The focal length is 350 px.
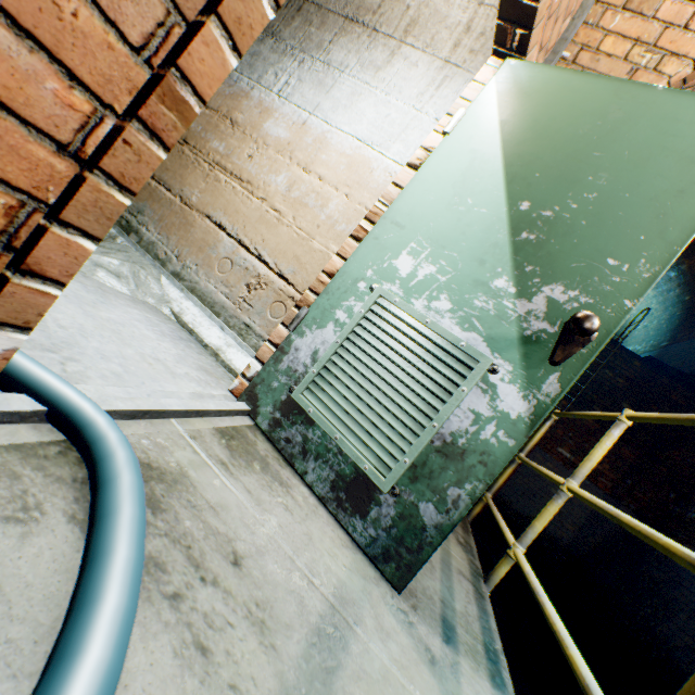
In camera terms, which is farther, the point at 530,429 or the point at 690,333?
the point at 690,333

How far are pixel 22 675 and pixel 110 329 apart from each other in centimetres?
126

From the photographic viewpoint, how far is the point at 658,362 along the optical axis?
7.02m

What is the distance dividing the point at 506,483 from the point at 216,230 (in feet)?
24.6

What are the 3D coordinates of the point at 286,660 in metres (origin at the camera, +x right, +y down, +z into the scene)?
(-0.13, 0.65, 0.72)

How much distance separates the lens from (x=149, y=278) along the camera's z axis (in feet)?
7.37

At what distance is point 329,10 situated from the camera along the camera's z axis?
2398 millimetres

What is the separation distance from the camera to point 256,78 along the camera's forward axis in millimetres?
2484

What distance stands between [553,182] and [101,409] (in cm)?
175

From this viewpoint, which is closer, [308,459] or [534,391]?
[534,391]

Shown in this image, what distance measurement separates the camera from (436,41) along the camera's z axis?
2129 millimetres

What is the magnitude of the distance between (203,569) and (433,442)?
0.85m

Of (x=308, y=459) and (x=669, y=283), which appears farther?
(x=669, y=283)

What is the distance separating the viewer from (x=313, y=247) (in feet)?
7.02

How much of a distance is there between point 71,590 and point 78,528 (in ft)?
0.41

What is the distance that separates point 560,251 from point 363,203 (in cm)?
117

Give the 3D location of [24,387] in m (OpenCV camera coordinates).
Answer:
(-0.74, 0.09, 0.79)

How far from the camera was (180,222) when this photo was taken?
8.00 ft

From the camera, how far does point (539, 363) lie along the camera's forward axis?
1245mm

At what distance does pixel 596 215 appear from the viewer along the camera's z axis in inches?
51.6

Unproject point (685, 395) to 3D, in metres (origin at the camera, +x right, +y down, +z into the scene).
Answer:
(6.60, 0.94, 6.79)

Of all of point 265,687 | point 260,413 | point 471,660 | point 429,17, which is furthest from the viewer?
point 429,17

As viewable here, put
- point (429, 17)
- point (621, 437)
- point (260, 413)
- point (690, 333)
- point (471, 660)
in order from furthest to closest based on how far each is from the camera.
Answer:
1. point (690, 333)
2. point (621, 437)
3. point (429, 17)
4. point (260, 413)
5. point (471, 660)
